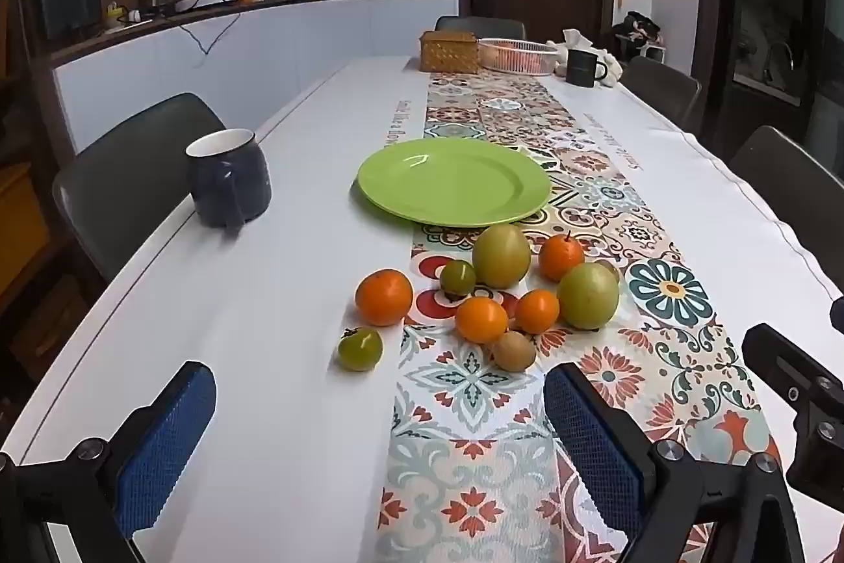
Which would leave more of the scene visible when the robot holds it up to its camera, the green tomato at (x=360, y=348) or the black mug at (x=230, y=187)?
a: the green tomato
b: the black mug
a
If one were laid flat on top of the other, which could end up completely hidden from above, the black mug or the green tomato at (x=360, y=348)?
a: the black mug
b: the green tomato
b
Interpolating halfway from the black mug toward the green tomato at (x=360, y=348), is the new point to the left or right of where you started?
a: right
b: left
a
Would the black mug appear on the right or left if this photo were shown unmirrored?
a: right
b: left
b
